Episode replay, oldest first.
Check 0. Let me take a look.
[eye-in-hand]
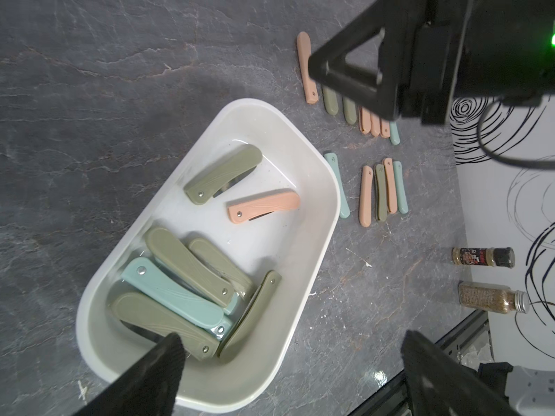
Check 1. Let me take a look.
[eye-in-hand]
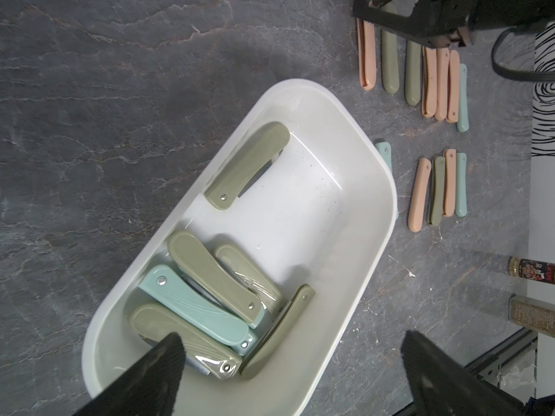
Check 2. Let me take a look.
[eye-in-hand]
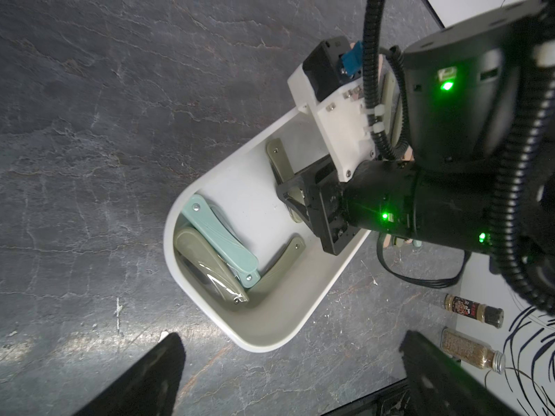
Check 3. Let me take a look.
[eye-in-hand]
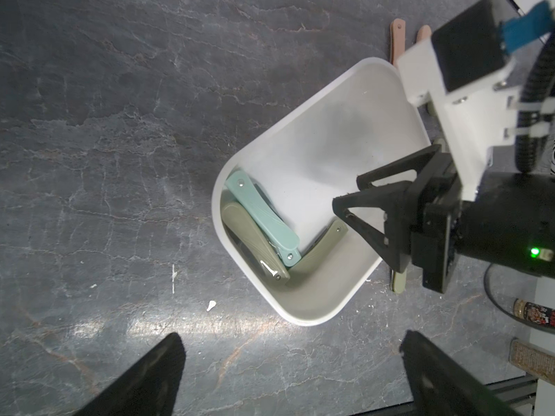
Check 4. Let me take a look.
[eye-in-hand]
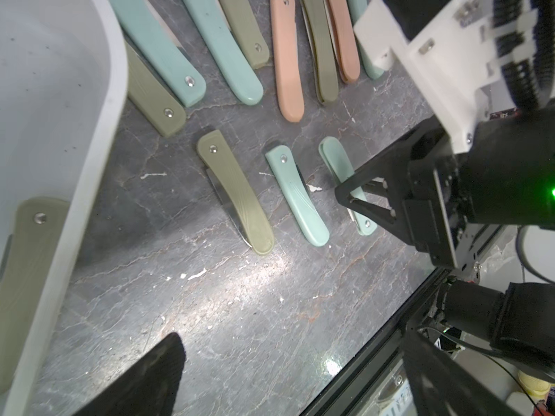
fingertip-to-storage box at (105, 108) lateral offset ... 7.5 centimetres to the left
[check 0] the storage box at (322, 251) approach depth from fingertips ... 14.6 centimetres
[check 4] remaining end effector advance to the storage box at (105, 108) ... 3.9 centimetres
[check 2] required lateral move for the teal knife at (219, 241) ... Left
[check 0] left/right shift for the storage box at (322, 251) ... 3.4 centimetres to the right
